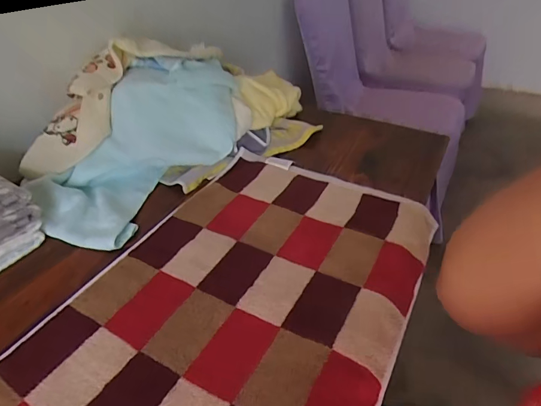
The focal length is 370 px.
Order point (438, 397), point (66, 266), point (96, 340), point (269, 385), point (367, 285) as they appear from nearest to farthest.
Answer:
point (269, 385)
point (96, 340)
point (367, 285)
point (66, 266)
point (438, 397)

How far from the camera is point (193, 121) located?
23.02 inches

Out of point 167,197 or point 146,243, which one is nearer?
point 146,243

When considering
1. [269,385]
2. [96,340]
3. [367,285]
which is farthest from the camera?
[367,285]

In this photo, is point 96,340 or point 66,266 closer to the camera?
point 96,340

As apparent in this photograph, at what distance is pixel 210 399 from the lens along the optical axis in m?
0.325

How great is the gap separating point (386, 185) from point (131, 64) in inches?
18.84

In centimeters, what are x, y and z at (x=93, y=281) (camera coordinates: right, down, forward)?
(-20.8, 9.1, 43.6)

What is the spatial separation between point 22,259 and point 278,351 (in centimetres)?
35.8

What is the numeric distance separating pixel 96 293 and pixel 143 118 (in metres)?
0.275

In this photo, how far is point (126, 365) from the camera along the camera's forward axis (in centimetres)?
35.5

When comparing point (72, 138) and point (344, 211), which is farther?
point (72, 138)

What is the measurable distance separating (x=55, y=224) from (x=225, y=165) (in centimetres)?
26.4

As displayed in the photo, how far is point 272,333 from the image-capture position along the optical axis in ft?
1.237

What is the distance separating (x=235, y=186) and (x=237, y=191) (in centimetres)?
1.0

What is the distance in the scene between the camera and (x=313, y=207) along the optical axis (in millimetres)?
526

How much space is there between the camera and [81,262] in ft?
1.551

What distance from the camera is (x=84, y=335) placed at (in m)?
0.382

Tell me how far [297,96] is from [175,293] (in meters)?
0.482

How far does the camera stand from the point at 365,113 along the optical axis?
6.594ft

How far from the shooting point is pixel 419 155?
2.193ft

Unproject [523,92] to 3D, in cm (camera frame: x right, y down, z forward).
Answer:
(150.9, -65.7, 221.8)

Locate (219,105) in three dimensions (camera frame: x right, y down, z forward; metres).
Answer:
(-0.083, -0.158, 0.603)
